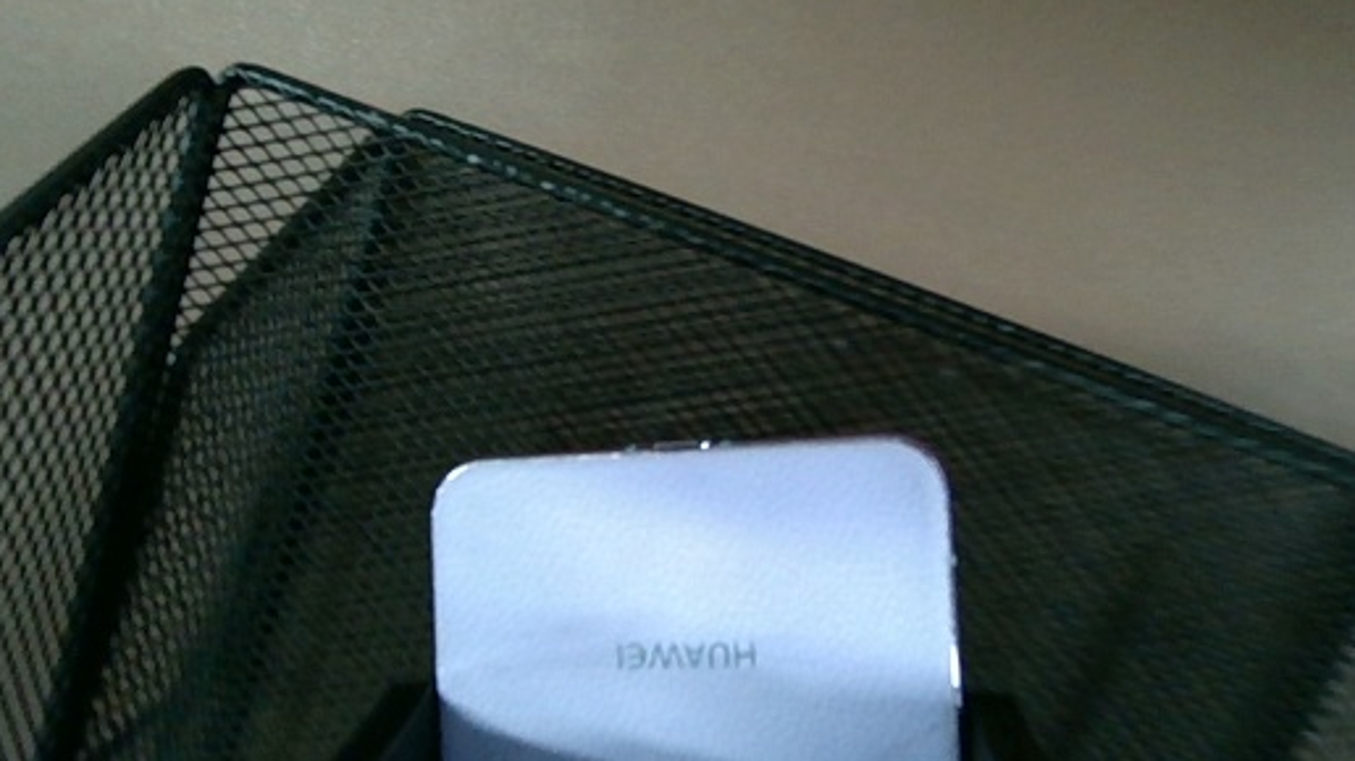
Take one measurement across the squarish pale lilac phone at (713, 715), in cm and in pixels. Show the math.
Actual size ≈ 7.3 cm
Endpoints: (442, 725), (965, 707)
Size in the image = √((965 − 442)² + (725 − 707)²) = 523 px
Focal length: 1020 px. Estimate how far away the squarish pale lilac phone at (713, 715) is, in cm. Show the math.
Depth = focal length × actual size / size in the image = 1020 × 7.3 / 523 = 14.2 cm
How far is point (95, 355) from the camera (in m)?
0.165
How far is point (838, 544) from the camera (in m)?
0.141
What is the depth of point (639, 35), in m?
0.222
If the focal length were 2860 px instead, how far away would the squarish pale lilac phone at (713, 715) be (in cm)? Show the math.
Depth = focal length × actual size / size in the image = 2860 × 7.3 / 523 = 39.9 cm
